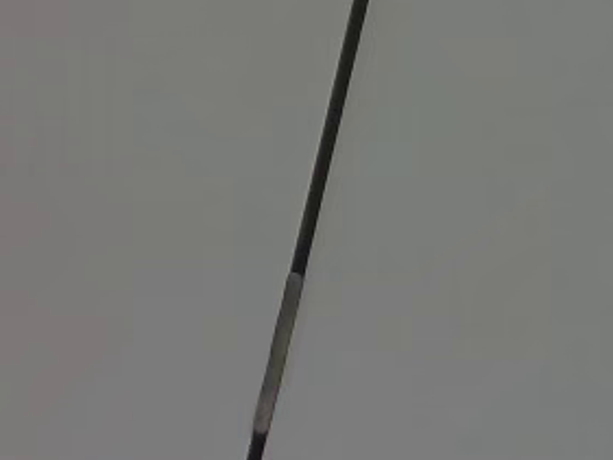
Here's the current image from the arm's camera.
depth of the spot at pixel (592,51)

34.5 cm

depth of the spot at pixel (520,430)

36.2 cm

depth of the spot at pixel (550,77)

34.8 cm

